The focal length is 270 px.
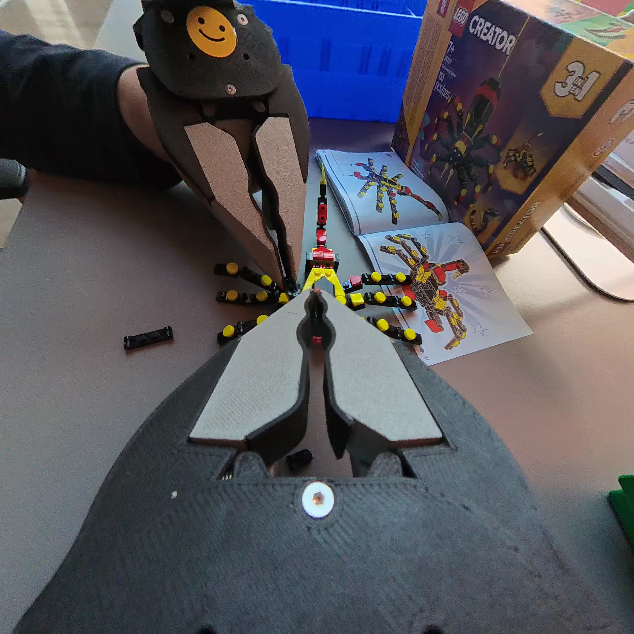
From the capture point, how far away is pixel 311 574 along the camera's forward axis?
0.135ft

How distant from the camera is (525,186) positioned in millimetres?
188

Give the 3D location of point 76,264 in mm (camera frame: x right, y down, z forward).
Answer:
(-185, -41, 205)

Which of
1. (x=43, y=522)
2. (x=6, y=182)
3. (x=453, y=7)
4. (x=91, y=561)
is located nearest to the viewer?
(x=91, y=561)

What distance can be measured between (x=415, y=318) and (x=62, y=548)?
238 mm

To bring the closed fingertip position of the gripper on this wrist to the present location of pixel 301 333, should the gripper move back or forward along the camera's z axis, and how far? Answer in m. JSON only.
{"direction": "back", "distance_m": 0.051}

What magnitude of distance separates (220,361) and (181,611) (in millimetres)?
57

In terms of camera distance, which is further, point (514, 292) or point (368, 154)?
point (368, 154)

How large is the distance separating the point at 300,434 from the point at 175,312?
0.508ft

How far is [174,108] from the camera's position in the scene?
0.15 m

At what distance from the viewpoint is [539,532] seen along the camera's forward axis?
4.9 cm

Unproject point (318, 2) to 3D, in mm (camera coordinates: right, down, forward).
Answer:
(2, -470, 397)

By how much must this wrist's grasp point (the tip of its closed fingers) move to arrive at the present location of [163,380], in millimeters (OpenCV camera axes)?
(-96, 54, 14)

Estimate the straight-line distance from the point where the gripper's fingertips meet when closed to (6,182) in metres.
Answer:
0.43

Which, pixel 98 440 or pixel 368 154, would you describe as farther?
pixel 368 154

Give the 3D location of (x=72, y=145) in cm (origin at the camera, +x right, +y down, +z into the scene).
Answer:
(-20.6, -14.4, 22.4)

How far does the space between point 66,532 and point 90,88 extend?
0.29 metres

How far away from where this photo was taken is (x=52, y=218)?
0.23 metres

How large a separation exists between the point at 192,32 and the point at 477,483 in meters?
0.23

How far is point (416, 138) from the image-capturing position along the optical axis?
0.943ft

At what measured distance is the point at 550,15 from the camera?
16.0 cm

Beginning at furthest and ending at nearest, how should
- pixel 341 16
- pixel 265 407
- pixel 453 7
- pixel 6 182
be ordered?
pixel 6 182 → pixel 341 16 → pixel 453 7 → pixel 265 407

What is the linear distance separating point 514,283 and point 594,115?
4.95 inches

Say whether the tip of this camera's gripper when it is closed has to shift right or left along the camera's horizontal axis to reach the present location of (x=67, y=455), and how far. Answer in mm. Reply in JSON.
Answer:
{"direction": "left", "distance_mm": 133}

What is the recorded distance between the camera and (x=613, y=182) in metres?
0.19

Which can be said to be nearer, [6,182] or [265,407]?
[265,407]

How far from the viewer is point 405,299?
0.660 feet
